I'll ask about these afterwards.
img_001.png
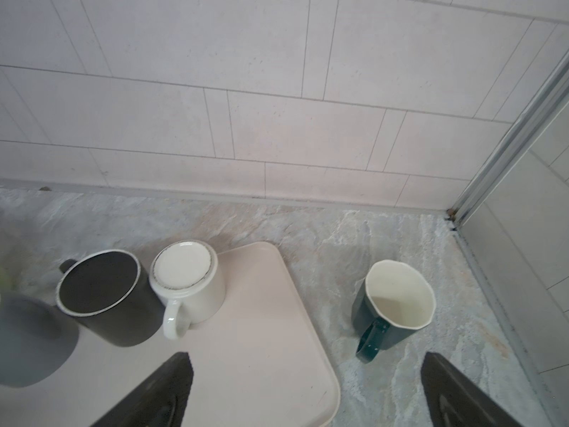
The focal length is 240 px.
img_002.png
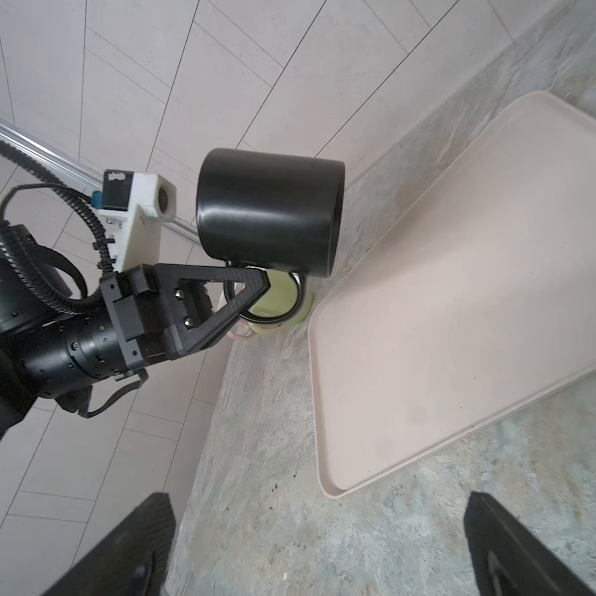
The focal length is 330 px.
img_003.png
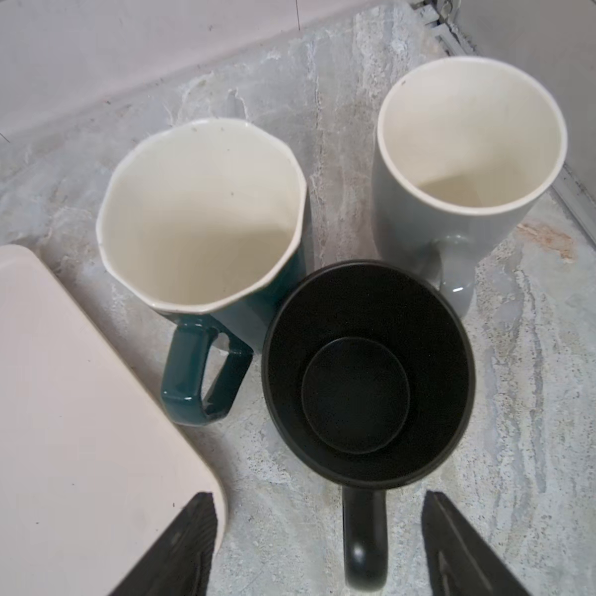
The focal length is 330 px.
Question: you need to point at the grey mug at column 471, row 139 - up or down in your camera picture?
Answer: up

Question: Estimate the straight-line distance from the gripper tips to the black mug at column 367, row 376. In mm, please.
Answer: 117 millimeters

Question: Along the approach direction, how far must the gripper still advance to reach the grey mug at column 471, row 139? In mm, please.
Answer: 142 millimeters

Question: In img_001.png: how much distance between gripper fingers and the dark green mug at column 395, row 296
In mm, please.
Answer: 241 millimeters

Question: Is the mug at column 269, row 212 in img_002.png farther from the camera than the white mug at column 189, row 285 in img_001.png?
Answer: no

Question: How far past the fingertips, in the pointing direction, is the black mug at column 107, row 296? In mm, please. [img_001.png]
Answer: 144 millimeters

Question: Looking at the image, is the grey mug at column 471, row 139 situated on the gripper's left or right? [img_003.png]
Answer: right

